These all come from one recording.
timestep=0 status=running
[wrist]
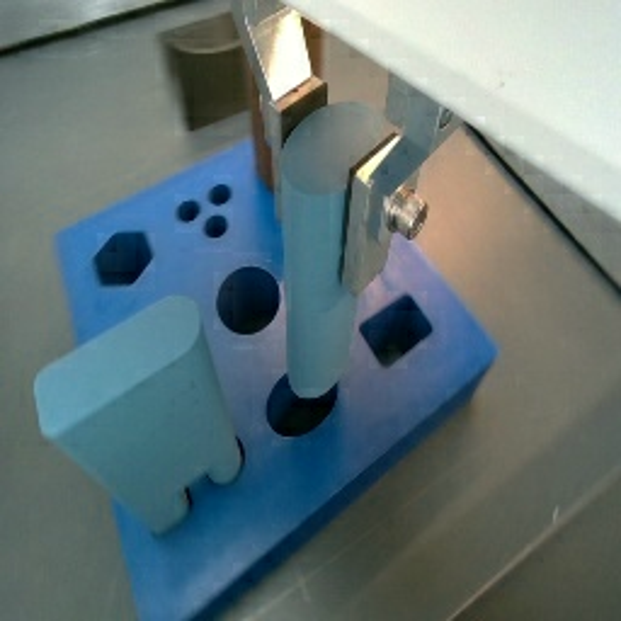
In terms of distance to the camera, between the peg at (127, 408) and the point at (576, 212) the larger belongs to the point at (576, 212).
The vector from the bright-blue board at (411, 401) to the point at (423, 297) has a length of 60 mm.
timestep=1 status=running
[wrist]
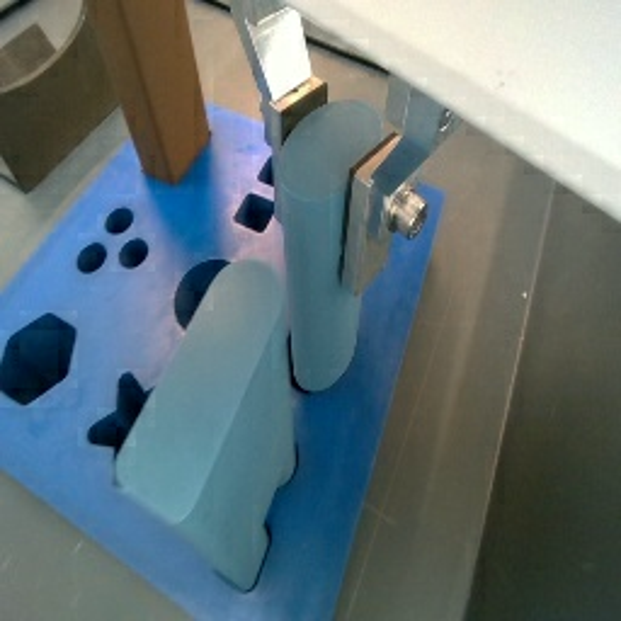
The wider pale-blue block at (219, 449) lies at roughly 83 mm from the camera.
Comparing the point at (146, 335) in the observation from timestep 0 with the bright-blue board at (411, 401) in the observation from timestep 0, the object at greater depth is the bright-blue board at (411, 401) in the observation from timestep 0.
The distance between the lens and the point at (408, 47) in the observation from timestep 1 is 74 mm.
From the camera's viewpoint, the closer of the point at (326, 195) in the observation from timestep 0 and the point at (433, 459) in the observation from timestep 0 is the point at (326, 195) in the observation from timestep 0.
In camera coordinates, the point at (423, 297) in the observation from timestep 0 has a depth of 257 mm.
